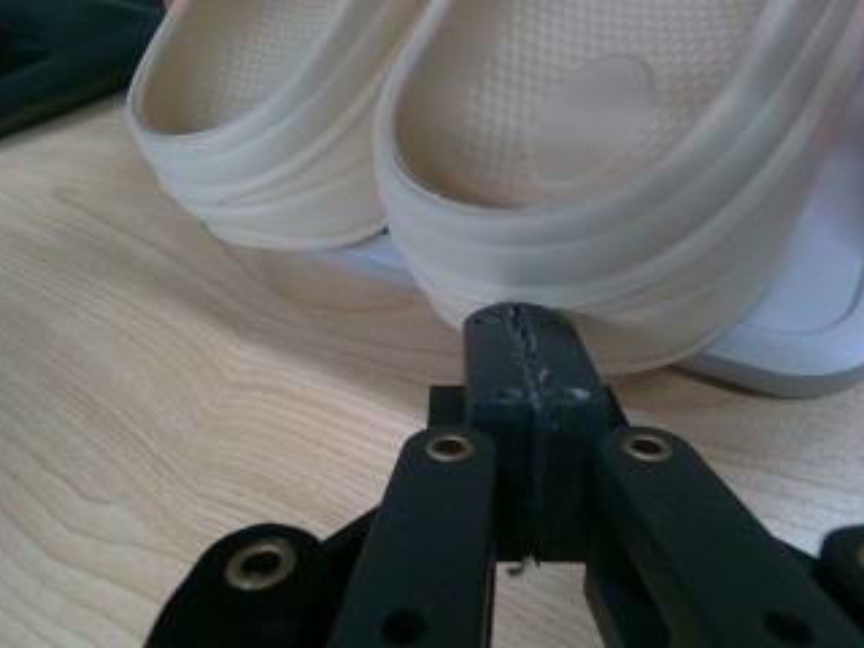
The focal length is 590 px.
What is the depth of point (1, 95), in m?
0.295
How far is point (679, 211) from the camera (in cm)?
9.2
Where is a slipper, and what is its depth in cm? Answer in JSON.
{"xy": [603, 130], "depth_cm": 12.8}
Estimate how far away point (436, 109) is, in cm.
12.8
